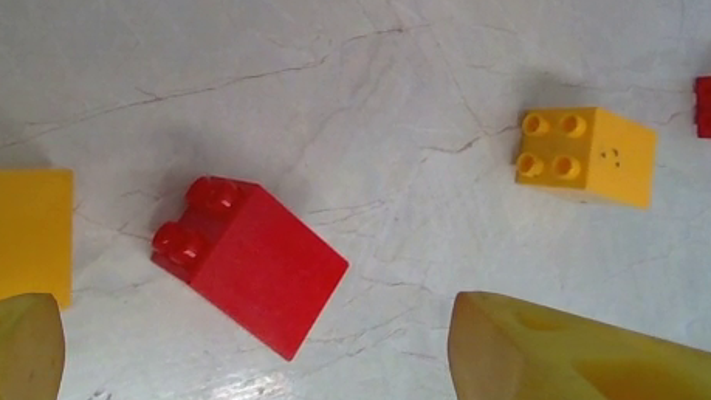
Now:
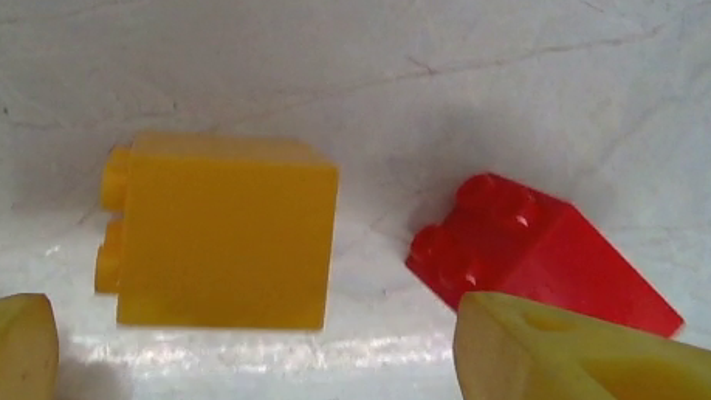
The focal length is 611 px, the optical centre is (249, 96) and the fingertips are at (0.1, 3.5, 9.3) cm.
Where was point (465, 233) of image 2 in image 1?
[191, 222]
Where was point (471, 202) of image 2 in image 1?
[195, 198]
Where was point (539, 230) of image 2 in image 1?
[238, 206]
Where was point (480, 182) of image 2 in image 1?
[202, 182]
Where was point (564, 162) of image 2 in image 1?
[269, 163]
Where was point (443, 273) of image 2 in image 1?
[172, 254]
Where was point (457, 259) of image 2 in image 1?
[182, 241]
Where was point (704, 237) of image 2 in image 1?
[376, 211]
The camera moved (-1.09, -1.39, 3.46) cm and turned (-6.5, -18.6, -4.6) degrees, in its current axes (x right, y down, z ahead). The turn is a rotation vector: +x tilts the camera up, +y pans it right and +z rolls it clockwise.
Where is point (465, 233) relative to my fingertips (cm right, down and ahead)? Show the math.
In image 1: (191, 222)
Lens distortion: small
Without the rotation = (191, 222) rotated by (6.5, 18.6, 4.6) degrees = (384, 155)
Shift in x = 384 - 465 = -81 px
Pixels from centre = 384 - 249 = 135 px
Depth = (focal length · move right - pixels from centre · move ahead) / shift = (611 · (-1.09) - 135 · 3.46) / (-81) = (-665.99 - 467.1) / (-81) = -1133.09 / (-81) = 14.0 cm
Right of the camera = (x - centre x) · depth / focal length = (465 - 249) · 14.0 / 611 = 4.9 cm
Down from the camera = (y - centre y) · depth / focal length = (233 - 96) · 14.0 / 611 = 3.1 cm
Offset = (right, down, depth) - fingertips = (4.9, 3.1, 14.0) - (0.1, 3.5, 9.3) = (4.8, -0.4, 4.7) cm
Between the fingers? no
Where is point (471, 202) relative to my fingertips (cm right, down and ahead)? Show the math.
In image 1: (195, 198)
Lens distortion: small
Without the rotation = (195, 198) rotated by (6.5, 18.6, 4.6) degrees = (390, 132)
Shift in x = 390 - 471 = -81 px
Pixels from centre = 390 - 249 = 141 px
Depth = (focal length · move right - pixels from centre · move ahead) / shift = (611 · (-1.09) - 141 · 3.46) / (-81) = (-665.99 - 487.86) / (-81) = -1153.85 / (-81) = 14.2 cm
Right of the camera = (x - centre x) · depth / focal length = (471 - 249) · 14.2 / 611 = 5.2 cm
Down from the camera = (y - centre y) · depth / focal length = (202 - 96) · 14.2 / 611 = 2.5 cm
Offset = (right, down, depth) - fingertips = (5.2, 2.5, 14.2) - (0.1, 3.5, 9.3) = (5.1, -1.0, 4.9) cm
Between the fingers? no
